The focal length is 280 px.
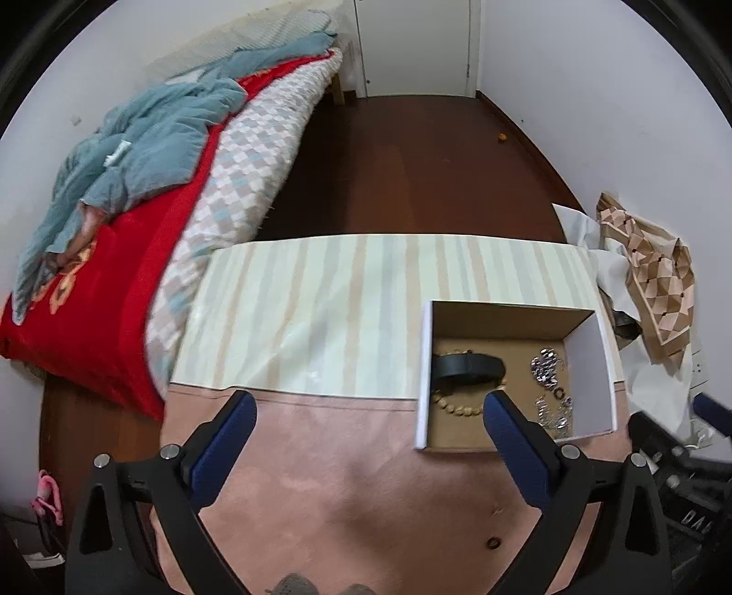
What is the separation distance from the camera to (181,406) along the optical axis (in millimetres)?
271

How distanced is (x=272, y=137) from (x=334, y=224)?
0.480 m

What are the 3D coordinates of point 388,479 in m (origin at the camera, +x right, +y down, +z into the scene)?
(0.018, 0.156, 0.227)

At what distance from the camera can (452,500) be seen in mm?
210

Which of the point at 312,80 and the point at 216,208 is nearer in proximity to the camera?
the point at 216,208

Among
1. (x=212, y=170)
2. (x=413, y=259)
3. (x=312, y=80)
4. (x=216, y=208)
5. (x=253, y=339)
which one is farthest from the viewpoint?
(x=312, y=80)

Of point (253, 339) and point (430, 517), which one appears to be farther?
point (253, 339)

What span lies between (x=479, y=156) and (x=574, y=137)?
0.519m

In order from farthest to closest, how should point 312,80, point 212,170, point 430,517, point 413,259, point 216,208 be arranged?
1. point 312,80
2. point 212,170
3. point 216,208
4. point 413,259
5. point 430,517

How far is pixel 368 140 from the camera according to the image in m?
1.323

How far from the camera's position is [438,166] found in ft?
3.801

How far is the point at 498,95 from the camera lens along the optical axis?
1328 millimetres

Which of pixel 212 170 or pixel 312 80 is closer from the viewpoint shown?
pixel 212 170

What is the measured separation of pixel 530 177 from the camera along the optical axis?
43.35 inches

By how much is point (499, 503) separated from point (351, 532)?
0.143 m

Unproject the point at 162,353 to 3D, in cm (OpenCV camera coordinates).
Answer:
(-26.8, 5.5, 29.1)

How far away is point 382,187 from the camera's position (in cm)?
110.2

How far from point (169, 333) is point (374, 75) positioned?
219.2 centimetres

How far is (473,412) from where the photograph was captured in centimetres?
24.5

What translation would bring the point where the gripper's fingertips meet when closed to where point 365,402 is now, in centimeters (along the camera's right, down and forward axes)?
(-0.2, 5.5, 13.3)

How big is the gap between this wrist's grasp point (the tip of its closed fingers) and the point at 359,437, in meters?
0.146

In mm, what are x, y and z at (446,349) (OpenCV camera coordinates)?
(81, 40, 280)

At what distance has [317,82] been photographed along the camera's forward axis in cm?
85.7

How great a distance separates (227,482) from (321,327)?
20.4 cm

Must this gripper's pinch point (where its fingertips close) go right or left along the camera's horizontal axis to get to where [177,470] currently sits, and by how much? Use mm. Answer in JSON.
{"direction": "left", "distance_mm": 55}

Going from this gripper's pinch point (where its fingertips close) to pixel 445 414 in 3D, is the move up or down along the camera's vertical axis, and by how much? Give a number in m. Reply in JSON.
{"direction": "down", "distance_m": 0.065}

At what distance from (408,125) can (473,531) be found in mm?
1785
